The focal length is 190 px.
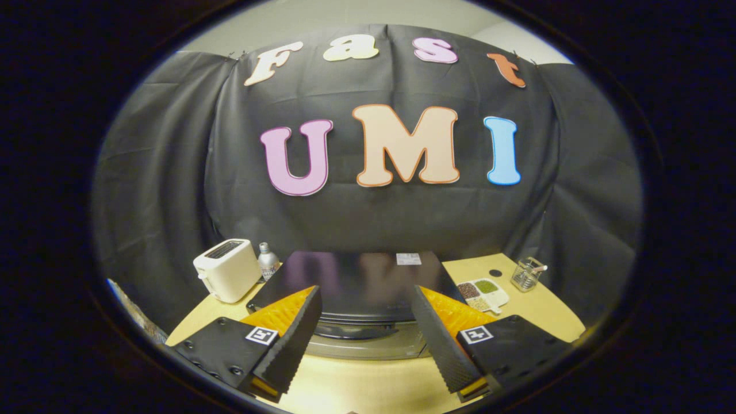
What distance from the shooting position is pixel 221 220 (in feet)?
2.236

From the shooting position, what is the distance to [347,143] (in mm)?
568

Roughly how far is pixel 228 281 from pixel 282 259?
0.362 m

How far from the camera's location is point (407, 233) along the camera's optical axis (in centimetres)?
65.4

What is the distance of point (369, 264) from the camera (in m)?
0.345

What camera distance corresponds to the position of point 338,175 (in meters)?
0.601

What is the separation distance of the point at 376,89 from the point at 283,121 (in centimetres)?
35.5

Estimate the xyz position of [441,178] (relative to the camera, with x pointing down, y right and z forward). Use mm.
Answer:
(-138, 229, 588)

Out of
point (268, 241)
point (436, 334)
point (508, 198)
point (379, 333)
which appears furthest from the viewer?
point (268, 241)

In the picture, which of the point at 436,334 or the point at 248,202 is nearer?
the point at 436,334

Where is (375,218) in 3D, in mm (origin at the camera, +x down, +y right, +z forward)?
(16, 11, 641)

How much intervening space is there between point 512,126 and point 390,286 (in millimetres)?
769

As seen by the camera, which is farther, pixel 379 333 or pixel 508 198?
pixel 508 198

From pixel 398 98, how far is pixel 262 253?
2.236ft

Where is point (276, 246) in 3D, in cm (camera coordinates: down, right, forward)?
(15.2, -40.2, 70.5)

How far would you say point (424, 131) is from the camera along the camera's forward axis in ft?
1.759

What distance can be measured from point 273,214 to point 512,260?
109.8cm

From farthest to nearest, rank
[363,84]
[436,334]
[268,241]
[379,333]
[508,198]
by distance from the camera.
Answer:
1. [268,241]
2. [508,198]
3. [363,84]
4. [379,333]
5. [436,334]

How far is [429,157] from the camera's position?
0.566 meters

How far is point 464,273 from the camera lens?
57.7cm

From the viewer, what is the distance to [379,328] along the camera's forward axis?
0.201 meters

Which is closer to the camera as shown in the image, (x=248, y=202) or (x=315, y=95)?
(x=315, y=95)

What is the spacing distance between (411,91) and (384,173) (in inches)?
13.84
